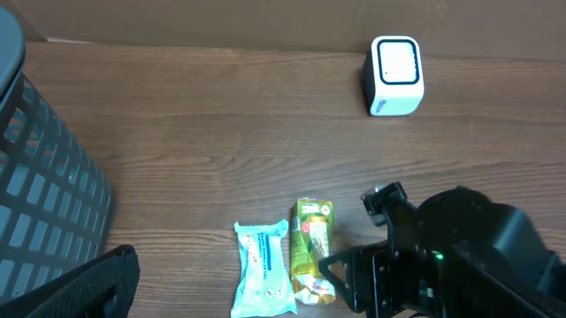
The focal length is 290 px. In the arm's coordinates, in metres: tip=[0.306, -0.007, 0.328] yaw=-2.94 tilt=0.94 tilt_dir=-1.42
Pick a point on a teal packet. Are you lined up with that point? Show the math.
Teal packet: at (263, 299)
Going straight down, the gripper lands at: (263, 296)
Gap right in the picture ≈ 0.000 m
Gap up in the picture ≈ -0.004 m
Picture right, in the arm's axes = (cos(yaw), sin(yaw)) = (cos(-2.94), sin(-2.94)) = (-0.980, -0.200)
Picture up, in the arm's axes = (-sin(yaw), cos(yaw)) = (0.200, -0.980)
Move = gap right · picture right + gap up · picture up = 0.000 · (-0.980, -0.200) + (-0.004) · (0.200, -0.980) = (-0.001, 0.004) m
Target = tip + move = (0.306, -0.007) + (-0.001, 0.004) = (0.305, -0.003) m
Length of the move = √((-0.001)² + 0.004²) = 0.004 m
Lined up (within 0.02 m)? 0.004 < 0.02, so yes
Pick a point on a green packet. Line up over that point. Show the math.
Green packet: at (313, 211)
Going straight down, the gripper lands at: (263, 296)
Gap right in the picture ≈ 0.064 m
Gap up in the picture ≈ 0.107 m
Picture right, in the arm's axes = (cos(yaw), sin(yaw)) = (cos(-2.94), sin(-2.94)) = (-0.980, -0.200)
Picture up, in the arm's axes = (-sin(yaw), cos(yaw)) = (0.200, -0.980)
Move = gap right · picture right + gap up · picture up = 0.064 · (-0.980, -0.200) + 0.107 · (0.200, -0.980) = (-0.041, -0.118) m
Target = tip + move = (0.306, -0.007) + (-0.041, -0.118) = (0.265, -0.125) m
Length of the move = √((-0.041)² + (-0.118)²) = 0.125 m
Lined up to begin with (within 0.02 m)? 0.125 ≥ 0.02, so no
